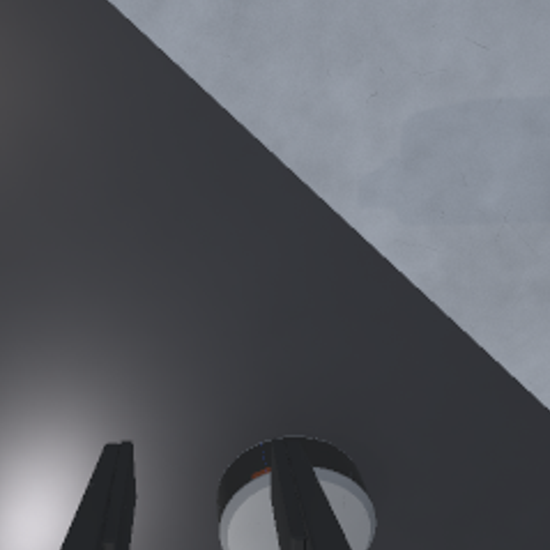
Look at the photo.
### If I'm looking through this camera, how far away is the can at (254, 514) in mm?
324 millimeters.

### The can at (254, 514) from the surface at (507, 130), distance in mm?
225 millimeters.

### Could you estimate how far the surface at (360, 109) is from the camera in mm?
291 millimeters.

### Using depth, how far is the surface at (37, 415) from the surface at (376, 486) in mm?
200 millimeters.

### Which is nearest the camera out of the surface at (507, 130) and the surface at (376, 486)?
The surface at (507, 130).

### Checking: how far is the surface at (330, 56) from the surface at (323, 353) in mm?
147 millimeters.

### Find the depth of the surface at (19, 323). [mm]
303 millimeters.

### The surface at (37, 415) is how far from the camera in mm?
324 millimeters.

